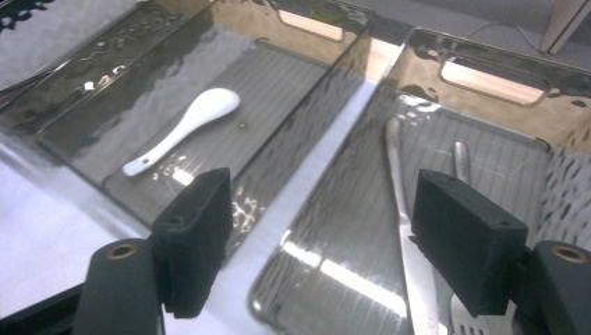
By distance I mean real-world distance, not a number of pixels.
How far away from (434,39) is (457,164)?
4.37 inches

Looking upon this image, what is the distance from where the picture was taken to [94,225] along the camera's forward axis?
0.865 feet

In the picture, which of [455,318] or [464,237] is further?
[455,318]

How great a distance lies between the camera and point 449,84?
28.7 centimetres

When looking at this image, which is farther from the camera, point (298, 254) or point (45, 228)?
point (45, 228)

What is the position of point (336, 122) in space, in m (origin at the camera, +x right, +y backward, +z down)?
(0.042, -0.307, -0.046)

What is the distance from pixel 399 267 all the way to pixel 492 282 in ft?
0.555

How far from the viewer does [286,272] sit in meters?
0.199

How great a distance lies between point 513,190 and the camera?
25.6cm

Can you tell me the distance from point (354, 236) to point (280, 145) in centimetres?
9.4

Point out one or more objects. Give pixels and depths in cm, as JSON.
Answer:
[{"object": "white spoon", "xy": [184, 129], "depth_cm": 29.8}]

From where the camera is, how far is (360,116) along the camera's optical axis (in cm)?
21.2

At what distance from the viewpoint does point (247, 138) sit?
30.1 centimetres

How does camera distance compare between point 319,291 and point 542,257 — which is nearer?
point 542,257

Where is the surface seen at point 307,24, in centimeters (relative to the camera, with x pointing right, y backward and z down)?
(1.4, -33.4, -15.8)

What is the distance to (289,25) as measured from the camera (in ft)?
1.141

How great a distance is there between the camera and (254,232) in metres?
0.251

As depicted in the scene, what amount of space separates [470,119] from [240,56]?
264 millimetres
